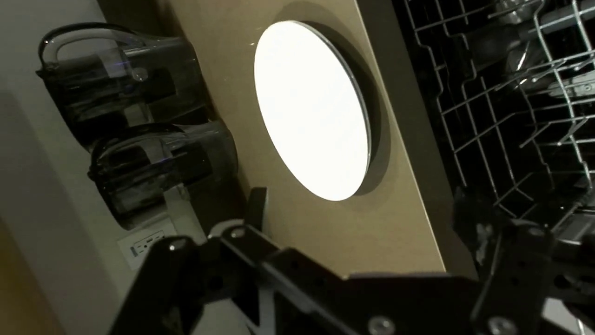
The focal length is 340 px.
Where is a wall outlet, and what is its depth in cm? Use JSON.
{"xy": [135, 244], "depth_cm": 77.8}
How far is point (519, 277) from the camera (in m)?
0.086
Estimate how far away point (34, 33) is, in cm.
69.9
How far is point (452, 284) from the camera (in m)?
0.093
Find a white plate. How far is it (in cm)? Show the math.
Position in the image: (310, 101)
Opposite edges: (279, 22), (347, 197)
Apparent span = √((347 − 279)² + (197 − 22)²) = 188 px
True span ≈ 19.3 cm
Distance from the camera = focal length × true span / apparent span = 340 × 19.3 / 188 = 34.9 cm
